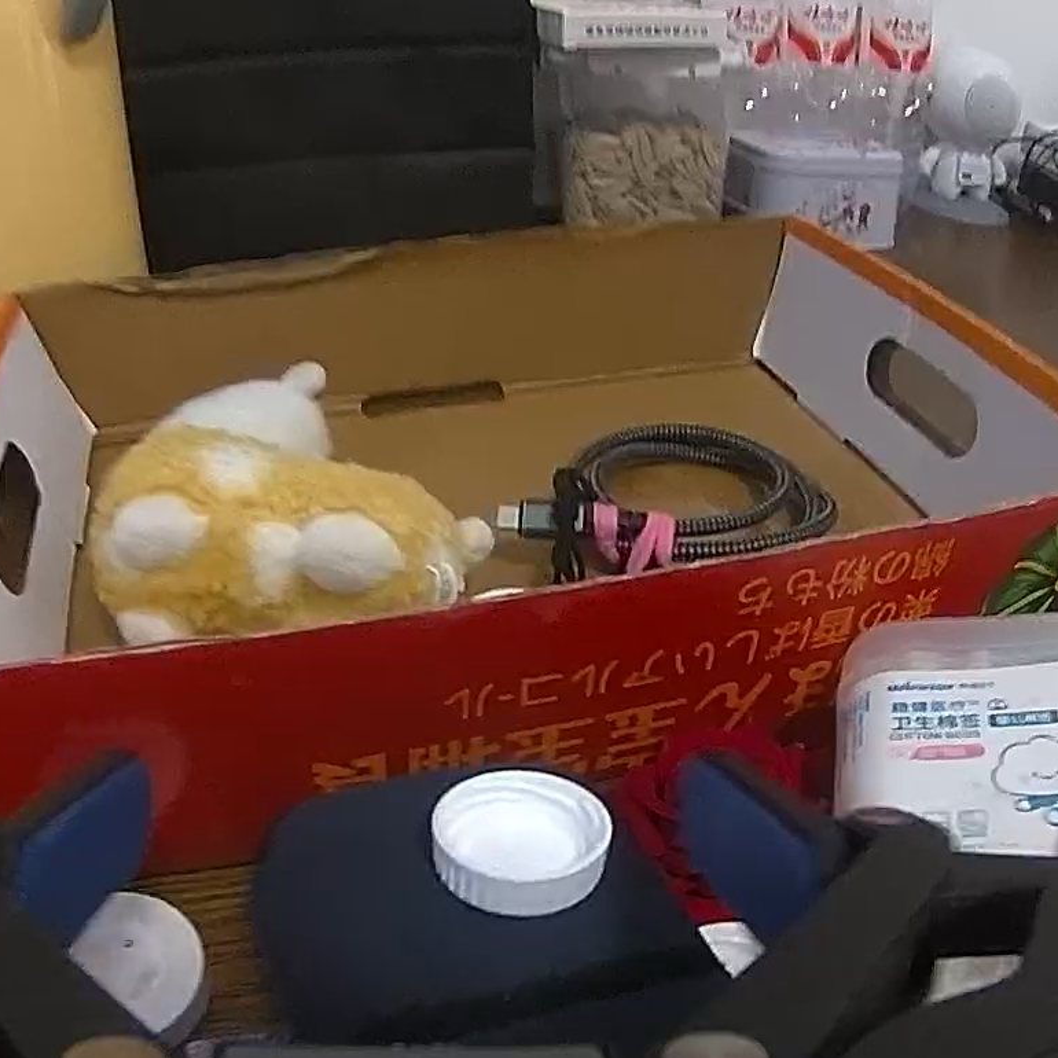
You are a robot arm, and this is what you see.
If the photo were flipped horizontally, which side would the plush toy be on, right or left?
right
If this photo were turned upside down, would the plush toy show up to the left or right of the white cap at 520,842?
right
Relative to the plush toy, does the white cap at 520,842 belong to the foreground or the background of the shot?
the foreground
A laser rangefinder at the camera fires one pulse that strikes both the plush toy and the white cap at 520,842. Does the reflection off the plush toy come back later?
yes
